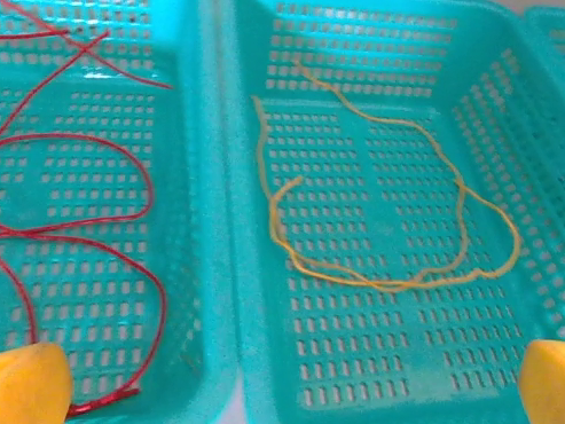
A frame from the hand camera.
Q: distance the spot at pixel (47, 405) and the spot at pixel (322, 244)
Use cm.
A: 26.3 cm.
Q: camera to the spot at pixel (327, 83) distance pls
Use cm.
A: 41.6 cm.
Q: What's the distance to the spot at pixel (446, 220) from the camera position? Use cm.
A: 37.2 cm.
